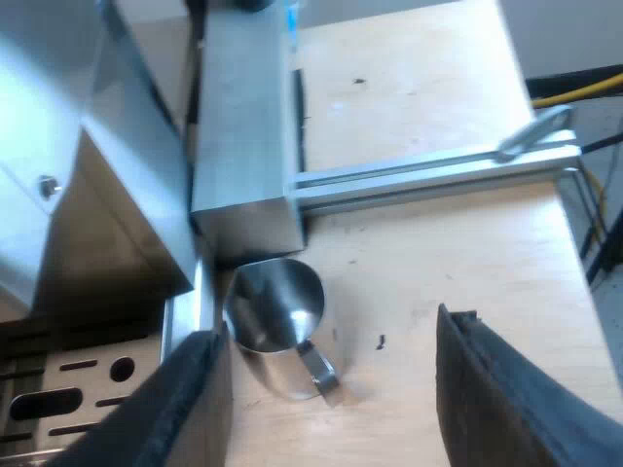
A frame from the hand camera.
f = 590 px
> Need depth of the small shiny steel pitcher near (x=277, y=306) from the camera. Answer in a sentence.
Looking through the camera, the small shiny steel pitcher near (x=277, y=306) is about 17.4 inches away.
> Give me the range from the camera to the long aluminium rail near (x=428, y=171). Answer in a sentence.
The long aluminium rail near (x=428, y=171) sits 20.1 inches from the camera.
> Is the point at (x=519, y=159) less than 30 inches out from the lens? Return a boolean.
True
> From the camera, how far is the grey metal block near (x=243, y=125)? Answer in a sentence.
Measured from the camera, the grey metal block near (x=243, y=125) is 20.0 inches away.
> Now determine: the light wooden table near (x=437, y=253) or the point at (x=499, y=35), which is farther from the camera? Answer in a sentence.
Of the light wooden table near (x=437, y=253) and the point at (x=499, y=35), the one with the larger depth is the point at (x=499, y=35).
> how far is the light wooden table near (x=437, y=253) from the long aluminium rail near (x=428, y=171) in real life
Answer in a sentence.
Taking depth into account, the long aluminium rail near (x=428, y=171) and the light wooden table near (x=437, y=253) are 2.8 inches apart.
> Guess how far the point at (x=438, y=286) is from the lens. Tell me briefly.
The point at (x=438, y=286) sits 19.1 inches from the camera.
